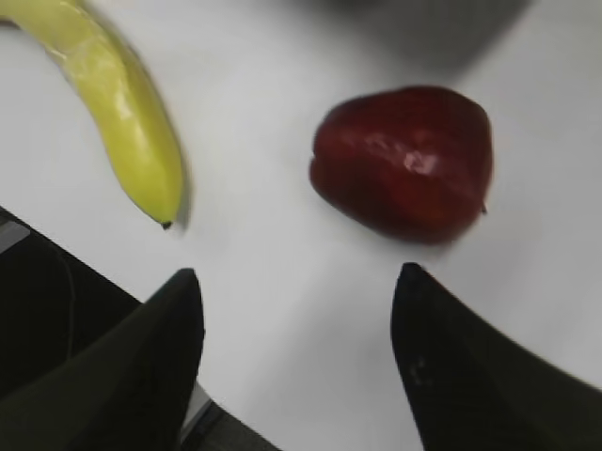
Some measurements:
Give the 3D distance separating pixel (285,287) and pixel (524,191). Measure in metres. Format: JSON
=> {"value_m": 0.143}
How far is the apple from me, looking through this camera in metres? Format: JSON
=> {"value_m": 0.190}
